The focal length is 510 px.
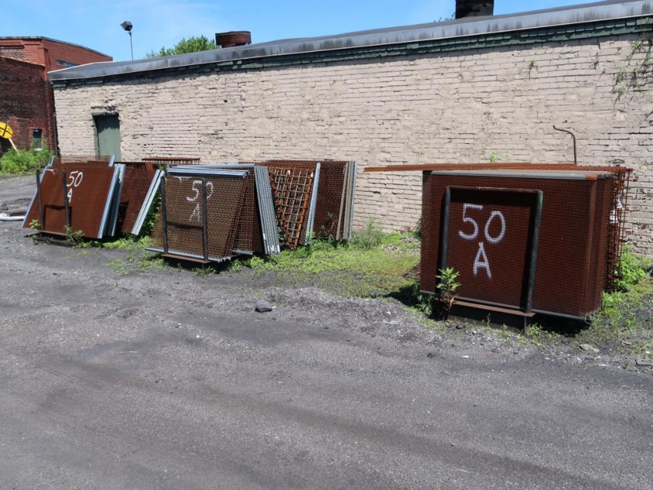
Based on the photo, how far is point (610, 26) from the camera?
8117mm

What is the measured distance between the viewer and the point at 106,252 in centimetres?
953

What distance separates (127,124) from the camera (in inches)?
589

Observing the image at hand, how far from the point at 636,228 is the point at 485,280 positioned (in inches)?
172

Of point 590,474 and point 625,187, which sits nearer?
point 590,474

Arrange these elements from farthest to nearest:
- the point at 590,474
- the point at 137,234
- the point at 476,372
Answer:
the point at 137,234, the point at 476,372, the point at 590,474

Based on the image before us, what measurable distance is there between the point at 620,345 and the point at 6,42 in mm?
36369

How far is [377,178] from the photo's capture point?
10.8m

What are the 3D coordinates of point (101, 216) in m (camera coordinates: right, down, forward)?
(-4.37, -0.56, 9.86)

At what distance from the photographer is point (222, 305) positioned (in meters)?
6.44

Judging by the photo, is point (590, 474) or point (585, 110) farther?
point (585, 110)

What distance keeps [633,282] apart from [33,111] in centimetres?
2859

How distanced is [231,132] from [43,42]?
24464 millimetres

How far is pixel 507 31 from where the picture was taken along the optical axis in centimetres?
898

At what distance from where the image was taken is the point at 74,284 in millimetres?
7434

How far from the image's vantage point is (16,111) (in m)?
25.6

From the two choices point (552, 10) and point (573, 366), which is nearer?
point (573, 366)

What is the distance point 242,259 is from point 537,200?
503cm

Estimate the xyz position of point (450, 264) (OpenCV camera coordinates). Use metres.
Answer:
(1.41, 0.22, 5.80)

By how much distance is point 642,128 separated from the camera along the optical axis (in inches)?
318

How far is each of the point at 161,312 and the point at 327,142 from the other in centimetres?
638

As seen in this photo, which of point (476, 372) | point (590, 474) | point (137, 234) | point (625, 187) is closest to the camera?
point (590, 474)

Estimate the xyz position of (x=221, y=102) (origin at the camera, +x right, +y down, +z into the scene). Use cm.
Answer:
(-267, -362, 1294)
